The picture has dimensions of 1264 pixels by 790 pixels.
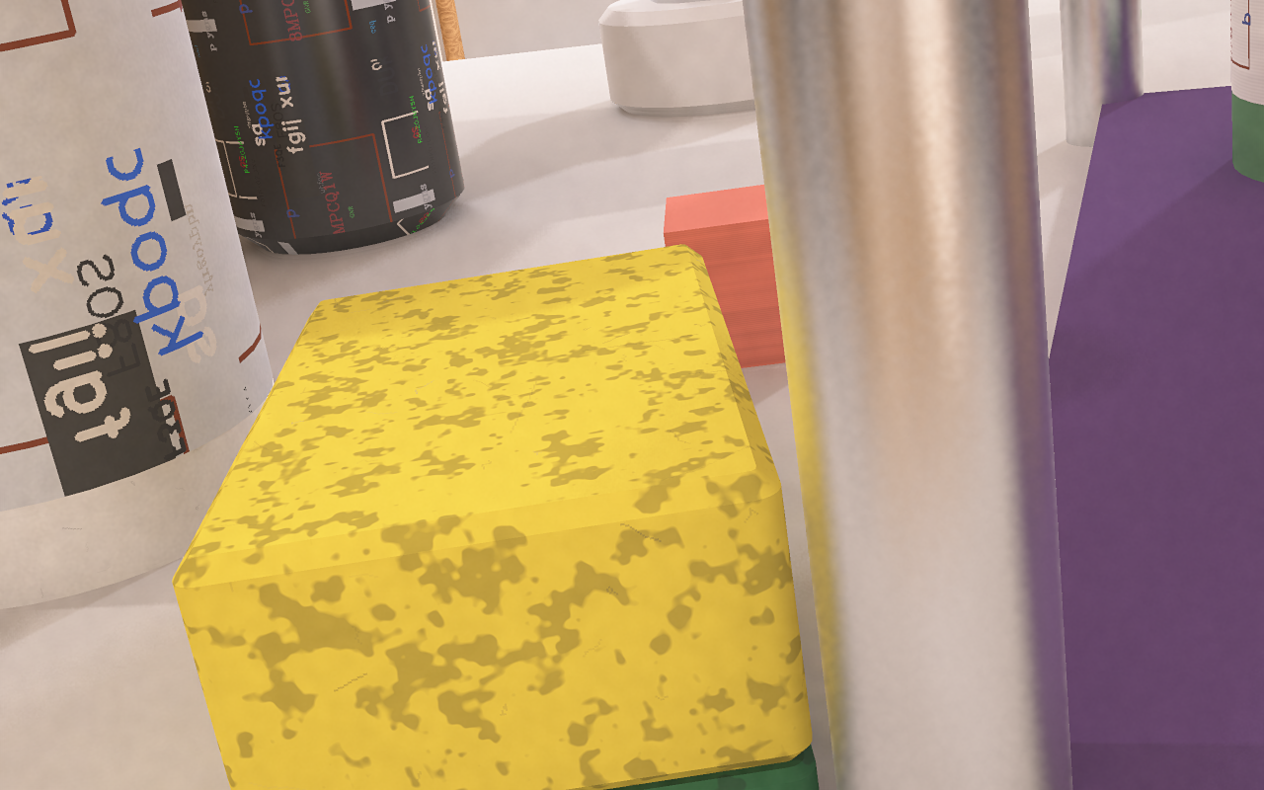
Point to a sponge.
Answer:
(506, 548)

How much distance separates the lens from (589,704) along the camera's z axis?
5.55 inches

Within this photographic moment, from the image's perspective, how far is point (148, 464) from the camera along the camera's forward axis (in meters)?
0.222

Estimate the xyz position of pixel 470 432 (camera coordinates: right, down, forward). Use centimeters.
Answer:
(-1.6, 0.4, 15.5)

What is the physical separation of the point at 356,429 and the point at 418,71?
0.250 m

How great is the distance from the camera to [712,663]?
0.140m

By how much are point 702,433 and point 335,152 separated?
0.857ft

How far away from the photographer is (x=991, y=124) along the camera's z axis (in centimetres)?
10.0

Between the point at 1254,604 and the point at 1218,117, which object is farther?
the point at 1218,117

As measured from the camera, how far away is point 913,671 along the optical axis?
0.114 meters

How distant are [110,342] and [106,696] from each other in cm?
5.2

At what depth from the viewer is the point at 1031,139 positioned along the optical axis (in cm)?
10.4

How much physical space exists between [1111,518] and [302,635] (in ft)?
0.301

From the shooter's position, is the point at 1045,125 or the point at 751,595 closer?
the point at 751,595

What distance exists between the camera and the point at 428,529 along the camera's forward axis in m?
0.136

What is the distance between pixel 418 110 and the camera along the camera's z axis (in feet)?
1.297

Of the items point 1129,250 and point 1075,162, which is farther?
point 1075,162

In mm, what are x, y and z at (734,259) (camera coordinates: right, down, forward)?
(18, -23, 263)
